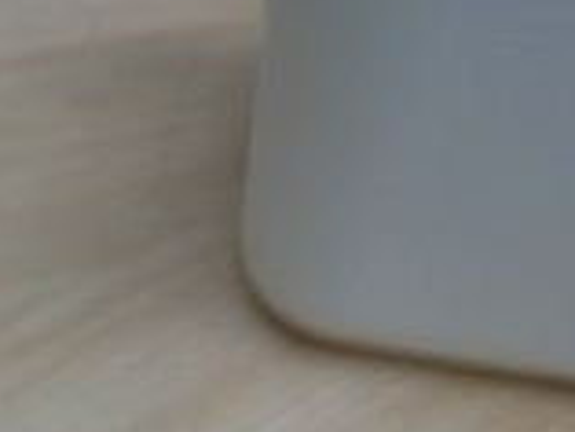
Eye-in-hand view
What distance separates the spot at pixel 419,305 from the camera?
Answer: Depth: 22.5 cm.
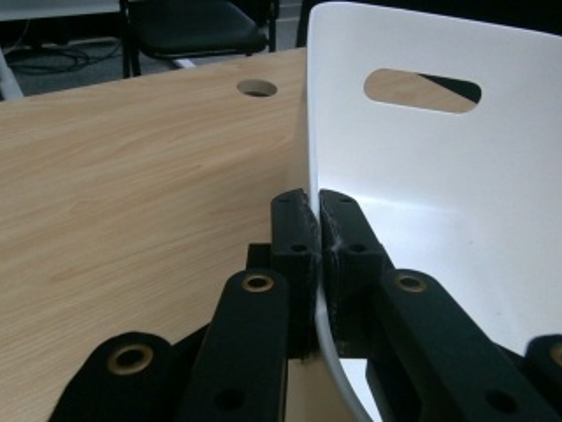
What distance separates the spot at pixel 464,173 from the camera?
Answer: Depth: 29.1 cm.
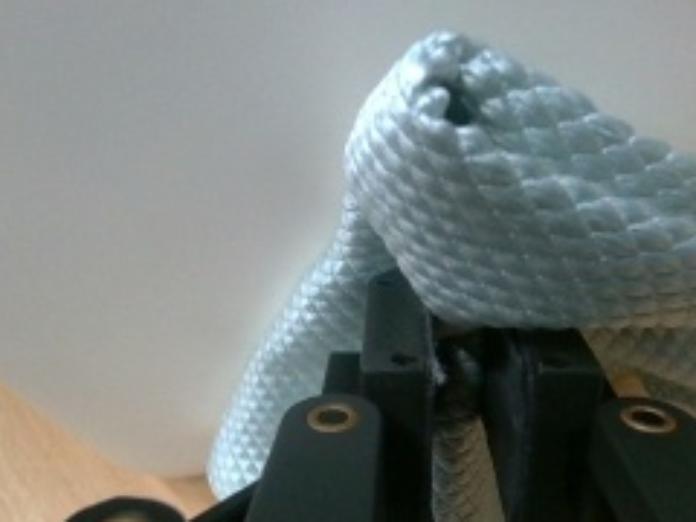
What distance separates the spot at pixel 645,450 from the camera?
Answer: Depth: 6.5 cm.
